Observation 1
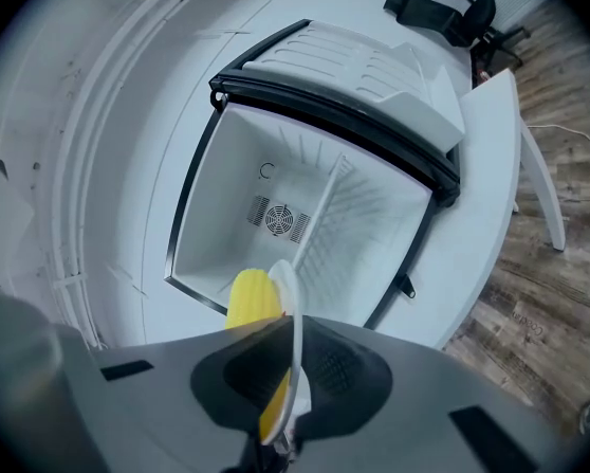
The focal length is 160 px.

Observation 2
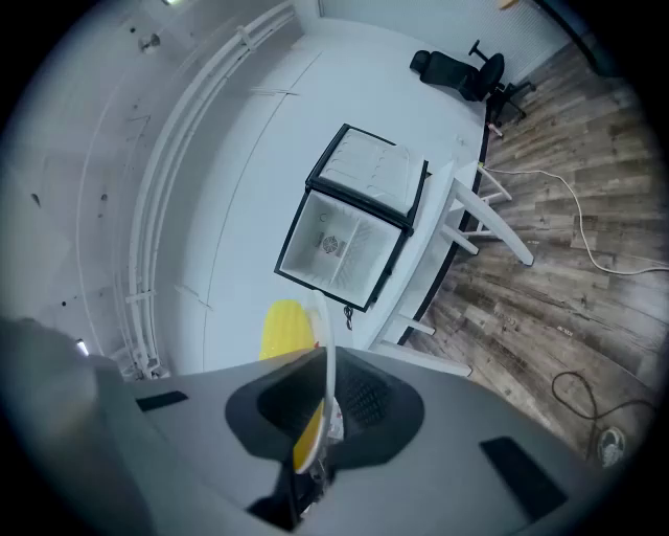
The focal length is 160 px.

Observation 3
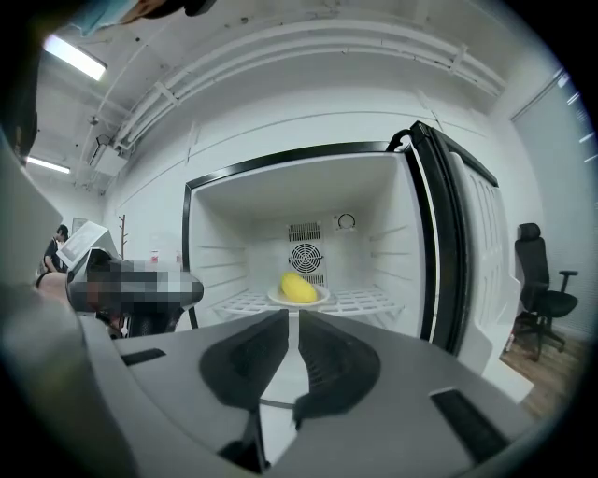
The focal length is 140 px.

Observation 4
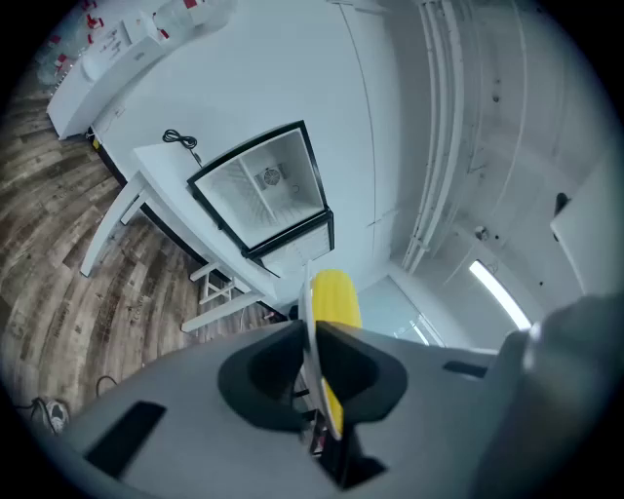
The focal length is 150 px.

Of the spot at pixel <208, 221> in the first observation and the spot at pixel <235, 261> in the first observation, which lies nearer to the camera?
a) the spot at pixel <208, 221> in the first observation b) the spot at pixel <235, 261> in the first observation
a) the spot at pixel <208, 221> in the first observation
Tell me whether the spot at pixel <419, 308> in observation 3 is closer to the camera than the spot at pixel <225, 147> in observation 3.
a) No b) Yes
b) Yes
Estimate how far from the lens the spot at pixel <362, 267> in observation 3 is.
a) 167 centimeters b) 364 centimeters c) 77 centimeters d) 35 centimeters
d) 35 centimeters
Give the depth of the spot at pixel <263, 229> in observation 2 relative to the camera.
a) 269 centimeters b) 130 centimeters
b) 130 centimeters
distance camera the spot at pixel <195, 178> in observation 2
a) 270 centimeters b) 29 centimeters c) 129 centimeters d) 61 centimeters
c) 129 centimeters
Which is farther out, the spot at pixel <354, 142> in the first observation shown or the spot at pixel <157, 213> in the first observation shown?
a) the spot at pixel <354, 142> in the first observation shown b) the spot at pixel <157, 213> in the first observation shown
b) the spot at pixel <157, 213> in the first observation shown
